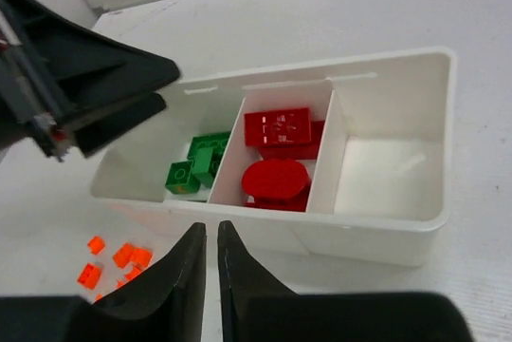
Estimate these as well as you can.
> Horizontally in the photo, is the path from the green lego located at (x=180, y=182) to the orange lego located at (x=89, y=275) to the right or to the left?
left
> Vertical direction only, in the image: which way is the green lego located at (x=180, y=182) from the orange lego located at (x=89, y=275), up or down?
up
